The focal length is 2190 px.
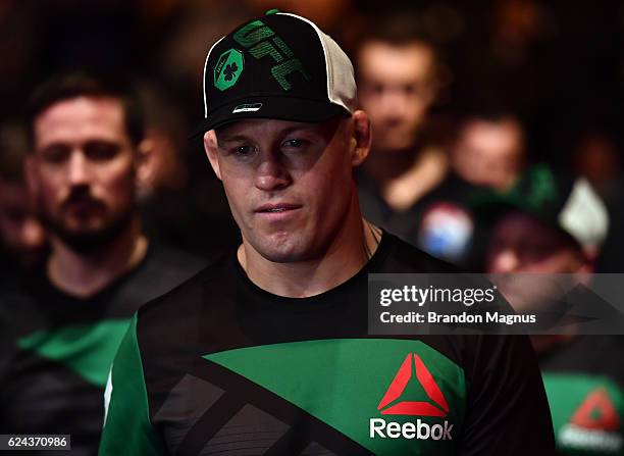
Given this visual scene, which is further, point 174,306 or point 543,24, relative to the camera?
point 543,24

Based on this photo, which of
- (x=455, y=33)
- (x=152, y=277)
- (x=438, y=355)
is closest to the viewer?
(x=438, y=355)

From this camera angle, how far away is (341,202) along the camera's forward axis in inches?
215

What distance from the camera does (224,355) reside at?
559 centimetres

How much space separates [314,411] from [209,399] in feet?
0.96

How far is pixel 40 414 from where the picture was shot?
24.4 ft

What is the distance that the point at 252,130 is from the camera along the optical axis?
5.29 metres

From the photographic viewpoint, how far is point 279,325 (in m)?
5.56

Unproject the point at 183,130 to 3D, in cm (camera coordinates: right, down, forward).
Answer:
(-63, -48, 1073)

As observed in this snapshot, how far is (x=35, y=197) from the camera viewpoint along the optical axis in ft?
27.6

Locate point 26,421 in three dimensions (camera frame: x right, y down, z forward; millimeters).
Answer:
(-967, 655, 7409)

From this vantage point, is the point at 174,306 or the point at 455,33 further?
the point at 455,33

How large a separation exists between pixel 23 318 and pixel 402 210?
296 centimetres

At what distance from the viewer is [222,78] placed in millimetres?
5347

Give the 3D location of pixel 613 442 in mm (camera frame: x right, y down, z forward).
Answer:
(1132, 804, 8233)

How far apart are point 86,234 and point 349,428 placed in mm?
2644

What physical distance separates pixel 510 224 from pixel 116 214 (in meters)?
1.66

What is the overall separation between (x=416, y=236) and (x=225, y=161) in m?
4.63

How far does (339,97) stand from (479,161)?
23.5 feet

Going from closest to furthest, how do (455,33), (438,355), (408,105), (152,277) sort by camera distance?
1. (438,355)
2. (152,277)
3. (408,105)
4. (455,33)

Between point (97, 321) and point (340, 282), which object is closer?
point (340, 282)

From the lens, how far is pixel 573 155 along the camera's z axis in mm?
13785

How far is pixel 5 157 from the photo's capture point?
31.4 ft
